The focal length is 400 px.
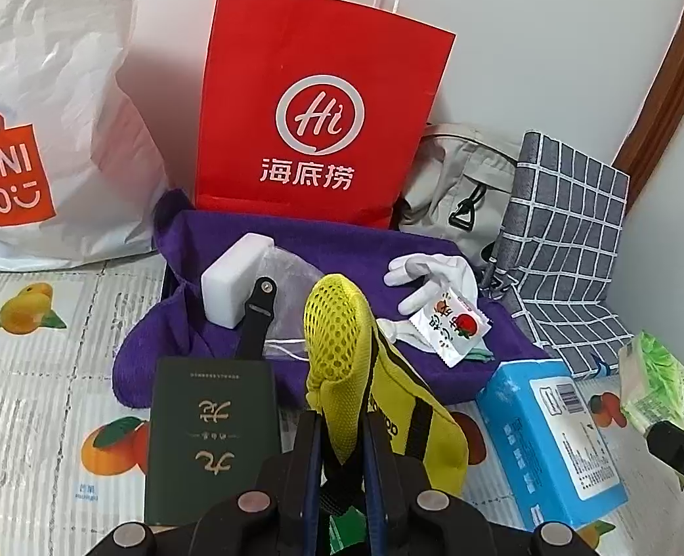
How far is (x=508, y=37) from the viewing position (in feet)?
1.487

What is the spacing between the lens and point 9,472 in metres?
0.186

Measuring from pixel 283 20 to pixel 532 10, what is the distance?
0.372m

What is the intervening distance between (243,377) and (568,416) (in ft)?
0.875

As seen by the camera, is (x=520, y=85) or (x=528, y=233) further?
(x=520, y=85)

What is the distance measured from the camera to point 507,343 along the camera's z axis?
38.6cm

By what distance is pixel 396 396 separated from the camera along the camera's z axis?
15.8cm

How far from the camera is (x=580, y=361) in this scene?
0.410 metres

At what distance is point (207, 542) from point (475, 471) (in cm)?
30.0

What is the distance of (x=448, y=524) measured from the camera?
0.063m

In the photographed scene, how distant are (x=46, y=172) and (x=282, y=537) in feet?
1.031

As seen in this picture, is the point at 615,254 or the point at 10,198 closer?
the point at 10,198

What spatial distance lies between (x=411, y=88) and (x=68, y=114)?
0.306 meters

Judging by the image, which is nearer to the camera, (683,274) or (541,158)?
(541,158)

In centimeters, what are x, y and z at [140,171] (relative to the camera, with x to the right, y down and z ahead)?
(-18.6, -10.3, 33.3)

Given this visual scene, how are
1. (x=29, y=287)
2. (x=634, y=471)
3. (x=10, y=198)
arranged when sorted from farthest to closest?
1. (x=634, y=471)
2. (x=29, y=287)
3. (x=10, y=198)

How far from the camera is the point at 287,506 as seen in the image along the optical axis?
0.228 feet

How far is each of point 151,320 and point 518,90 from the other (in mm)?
561

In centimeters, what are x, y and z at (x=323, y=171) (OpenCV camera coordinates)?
(-1.9, -11.1, 40.9)

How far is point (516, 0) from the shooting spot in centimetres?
41.5

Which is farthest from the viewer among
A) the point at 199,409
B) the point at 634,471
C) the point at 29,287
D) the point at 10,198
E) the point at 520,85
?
the point at 520,85

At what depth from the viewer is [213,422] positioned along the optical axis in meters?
0.210

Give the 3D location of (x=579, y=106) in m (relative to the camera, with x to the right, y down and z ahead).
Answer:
(0.393, -0.297, 0.545)
